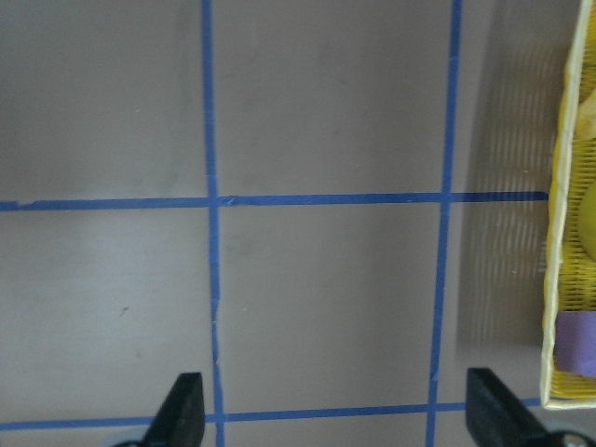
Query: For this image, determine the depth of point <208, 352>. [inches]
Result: Point <208, 352> sits about 18.2 inches away.
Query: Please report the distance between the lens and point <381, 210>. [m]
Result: I'd estimate 0.444 metres.
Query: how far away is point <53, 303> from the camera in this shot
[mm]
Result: Point <53, 303> sits about 445 millimetres away.
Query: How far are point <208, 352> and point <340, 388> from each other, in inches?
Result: It's about 5.9 inches.
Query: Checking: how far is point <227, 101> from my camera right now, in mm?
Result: Point <227, 101> sits about 416 millimetres away.
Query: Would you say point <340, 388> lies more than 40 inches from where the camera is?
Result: No.
